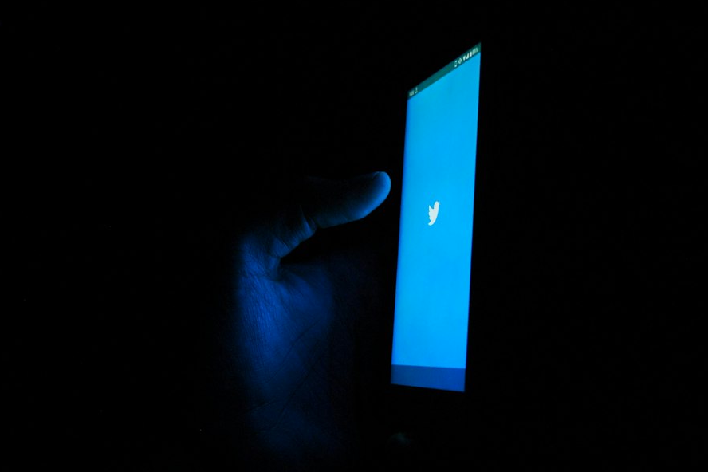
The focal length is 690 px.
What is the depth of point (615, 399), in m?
0.179
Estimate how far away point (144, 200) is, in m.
0.318
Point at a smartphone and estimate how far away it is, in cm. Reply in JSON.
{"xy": [436, 228], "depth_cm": 24.1}
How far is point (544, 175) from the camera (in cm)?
20.4
